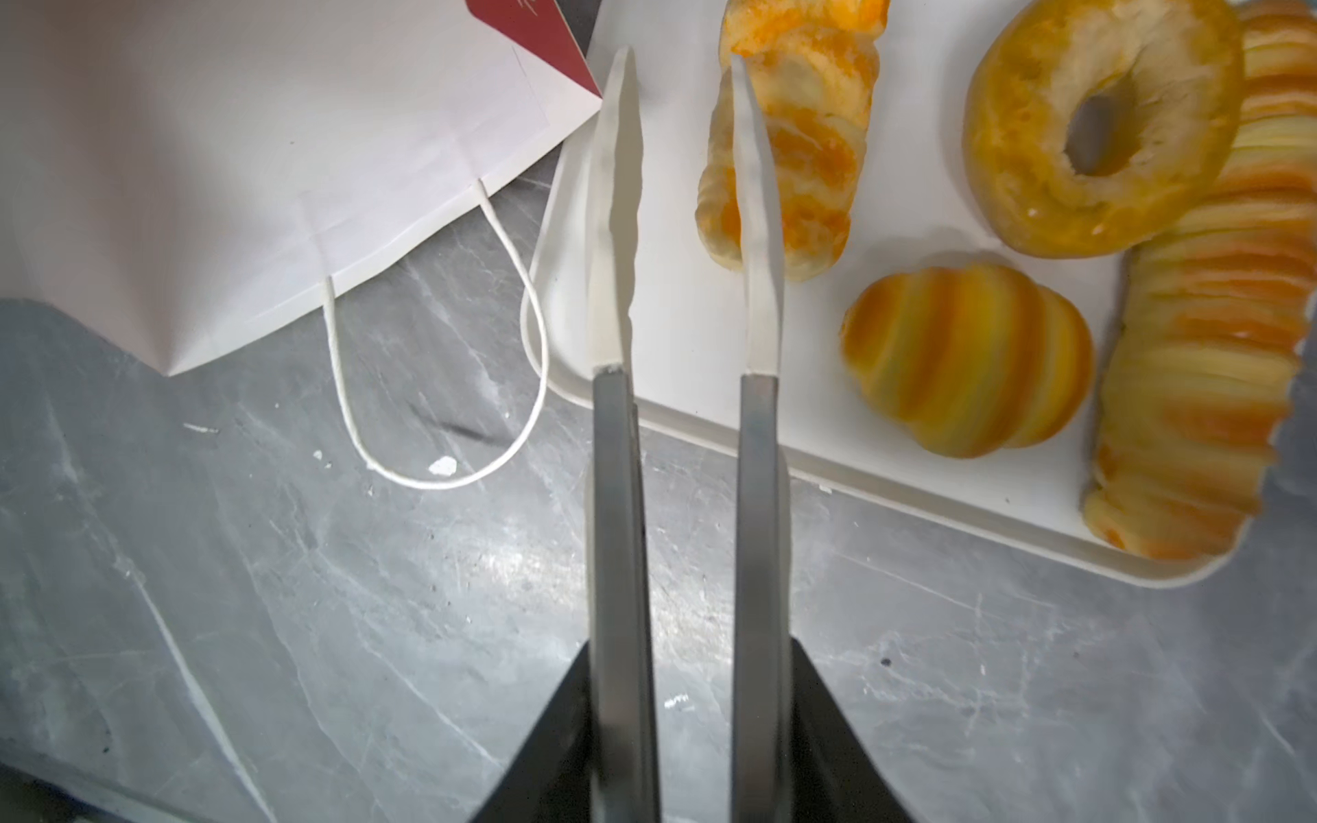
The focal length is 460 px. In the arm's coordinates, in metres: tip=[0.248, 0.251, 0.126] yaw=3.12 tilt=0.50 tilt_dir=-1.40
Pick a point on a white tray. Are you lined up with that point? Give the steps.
White tray: at (684, 341)
Spot straight below the gripper: (682, 660)
Error right in the image ≈ -0.011 m
Error up in the image ≈ 0.077 m
Image right, in the arm's axes = (cos(yaw), sin(yaw)) = (cos(3.12), sin(3.12)) = (-1.000, 0.022)
Image up, in the arm's axes = (-sin(yaw), cos(yaw)) = (-0.022, -1.000)
Move = error right · image right + error up · image up = -0.011 · (-1.000, 0.022) + 0.077 · (-0.022, -1.000) = (0.009, -0.077) m
New position = tip + move = (0.248, 0.251) + (0.009, -0.077) = (0.257, 0.174) m
Distance to move = √(0.009² + (-0.077)²) = 0.078 m
Lined up (within 0.02 m)? 0.078 ≥ 0.02, so no
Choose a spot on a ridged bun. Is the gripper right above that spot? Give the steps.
Ridged bun: at (969, 361)
Spot straight below the gripper: (682, 660)
Error right in the image ≈ 0.090 m
Error up in the image ≈ 0.063 m
Image right, in the arm's axes = (cos(yaw), sin(yaw)) = (cos(3.12), sin(3.12)) = (-1.000, 0.022)
Image up, in the arm's axes = (-sin(yaw), cos(yaw)) = (-0.022, -1.000)
Move = error right · image right + error up · image up = 0.090 · (-1.000, 0.022) + 0.063 · (-0.022, -1.000) = (-0.091, -0.061) m
New position = tip + move = (0.248, 0.251) + (-0.091, -0.061) = (0.157, 0.190) m
Distance to move = √((-0.091)² + (-0.061)²) = 0.110 m
Lined up (within 0.02 m)? 0.110 ≥ 0.02, so no
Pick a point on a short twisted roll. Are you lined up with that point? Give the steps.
Short twisted roll: at (804, 142)
Spot straight below the gripper: (682, 660)
Error right in the image ≈ 0.035 m
Error up in the image ≈ 0.132 m
Image right, in the arm's axes = (cos(yaw), sin(yaw)) = (cos(3.12), sin(3.12)) = (-1.000, 0.022)
Image up, in the arm's axes = (-sin(yaw), cos(yaw)) = (-0.022, -1.000)
Move = error right · image right + error up · image up = 0.035 · (-1.000, 0.022) + 0.132 · (-0.022, -1.000) = (-0.038, -0.131) m
New position = tip + move = (0.248, 0.251) + (-0.038, -0.131) = (0.210, 0.120) m
Distance to move = √((-0.038)² + (-0.131)²) = 0.136 m
Lined up (within 0.02 m)? 0.136 ≥ 0.02, so no
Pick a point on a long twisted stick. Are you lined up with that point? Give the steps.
Long twisted stick: at (1204, 371)
Spot straight below the gripper: (682, 660)
Error right in the image ≈ 0.179 m
Error up in the image ≈ 0.060 m
Image right, in the arm's axes = (cos(yaw), sin(yaw)) = (cos(3.12), sin(3.12)) = (-1.000, 0.022)
Image up, in the arm's axes = (-sin(yaw), cos(yaw)) = (-0.022, -1.000)
Move = error right · image right + error up · image up = 0.179 · (-1.000, 0.022) + 0.060 · (-0.022, -1.000) = (-0.180, -0.056) m
New position = tip + move = (0.248, 0.251) + (-0.180, -0.056) = (0.068, 0.195) m
Distance to move = √((-0.180)² + (-0.056)²) = 0.189 m
Lined up (within 0.02 m)? 0.189 ≥ 0.02, so no
